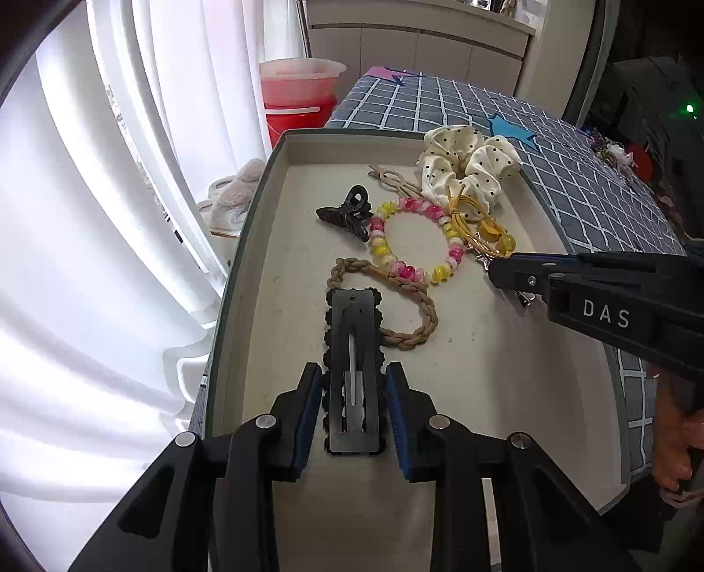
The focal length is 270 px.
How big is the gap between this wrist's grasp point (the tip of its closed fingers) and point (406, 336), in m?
0.032

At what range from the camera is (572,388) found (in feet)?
0.412

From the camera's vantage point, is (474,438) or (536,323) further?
(536,323)

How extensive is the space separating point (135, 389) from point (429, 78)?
2.991ft

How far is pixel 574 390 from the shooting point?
0.410 ft

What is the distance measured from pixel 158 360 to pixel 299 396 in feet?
2.181

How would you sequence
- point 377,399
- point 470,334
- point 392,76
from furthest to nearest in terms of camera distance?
point 392,76, point 470,334, point 377,399

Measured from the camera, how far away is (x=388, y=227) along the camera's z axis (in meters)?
0.179

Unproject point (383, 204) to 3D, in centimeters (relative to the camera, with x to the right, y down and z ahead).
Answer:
(2.0, -6.9, 18.5)

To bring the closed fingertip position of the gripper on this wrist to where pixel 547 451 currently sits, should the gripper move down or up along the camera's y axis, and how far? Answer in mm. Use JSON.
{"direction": "down", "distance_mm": 51}

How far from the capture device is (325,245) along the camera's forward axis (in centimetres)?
17.2

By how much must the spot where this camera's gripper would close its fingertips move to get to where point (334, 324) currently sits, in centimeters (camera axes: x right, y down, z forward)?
(-1.0, -2.3, 0.3)

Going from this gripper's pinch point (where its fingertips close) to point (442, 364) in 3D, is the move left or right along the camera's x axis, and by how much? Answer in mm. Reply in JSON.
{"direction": "right", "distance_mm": 46}

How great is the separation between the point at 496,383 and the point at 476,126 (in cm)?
35.6

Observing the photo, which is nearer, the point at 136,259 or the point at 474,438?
the point at 474,438

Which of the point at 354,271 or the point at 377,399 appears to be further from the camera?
the point at 354,271

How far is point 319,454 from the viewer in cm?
11.2

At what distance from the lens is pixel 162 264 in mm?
471

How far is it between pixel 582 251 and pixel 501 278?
0.143 meters

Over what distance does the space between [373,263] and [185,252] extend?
22.68 inches

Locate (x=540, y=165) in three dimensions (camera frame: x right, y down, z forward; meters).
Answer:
(0.245, -0.178, 0.263)

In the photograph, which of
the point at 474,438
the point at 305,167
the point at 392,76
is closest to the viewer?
the point at 474,438

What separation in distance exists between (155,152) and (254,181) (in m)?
0.315

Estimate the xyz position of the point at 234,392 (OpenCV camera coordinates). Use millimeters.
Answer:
(-57, 43, 115)

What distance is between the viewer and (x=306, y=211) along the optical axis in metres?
0.188

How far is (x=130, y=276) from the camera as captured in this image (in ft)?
1.220

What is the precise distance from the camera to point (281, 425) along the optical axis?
0.077 m
